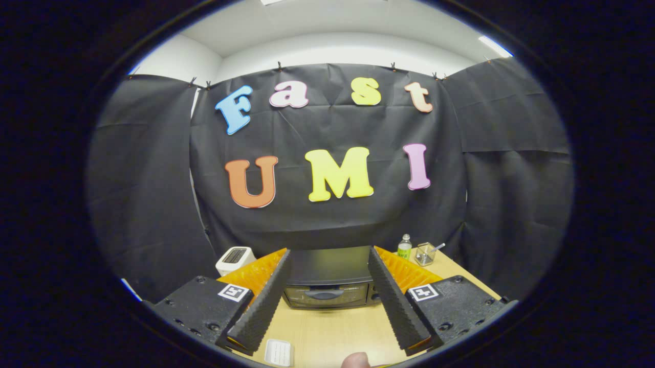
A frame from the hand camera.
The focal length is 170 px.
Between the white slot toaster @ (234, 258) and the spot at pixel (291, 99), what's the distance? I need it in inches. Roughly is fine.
41 in
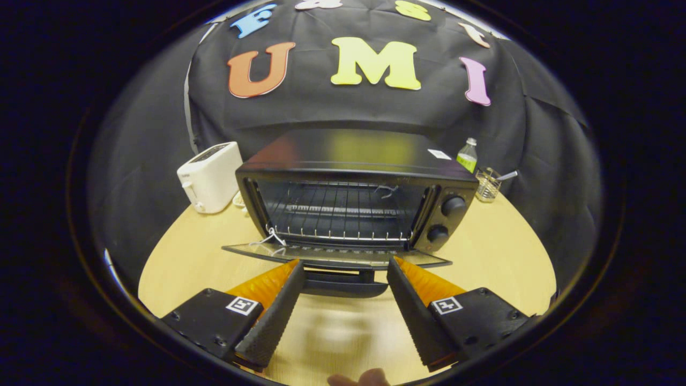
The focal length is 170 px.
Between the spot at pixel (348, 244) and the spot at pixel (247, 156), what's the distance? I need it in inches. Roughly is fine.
25 in
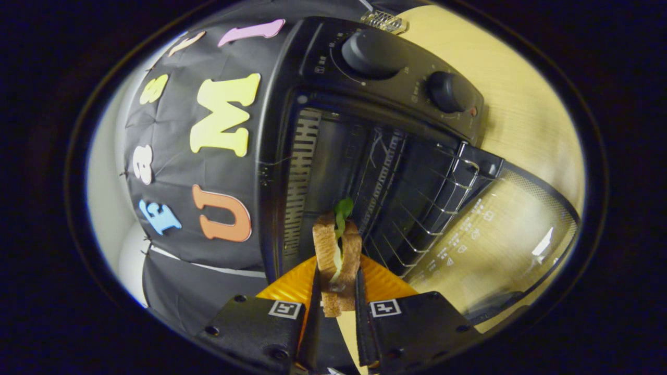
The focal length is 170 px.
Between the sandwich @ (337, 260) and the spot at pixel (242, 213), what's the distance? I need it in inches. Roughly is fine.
22 in
